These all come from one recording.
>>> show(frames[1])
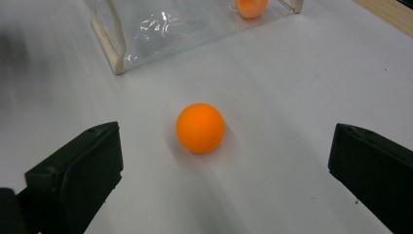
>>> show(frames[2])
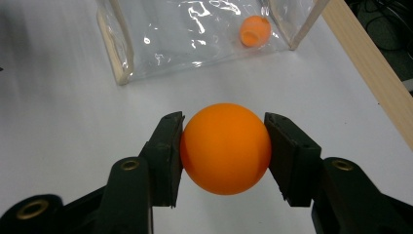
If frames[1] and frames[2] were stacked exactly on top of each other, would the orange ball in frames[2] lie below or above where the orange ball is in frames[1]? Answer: above
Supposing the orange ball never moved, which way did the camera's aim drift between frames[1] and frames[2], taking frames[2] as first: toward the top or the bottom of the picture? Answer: the top
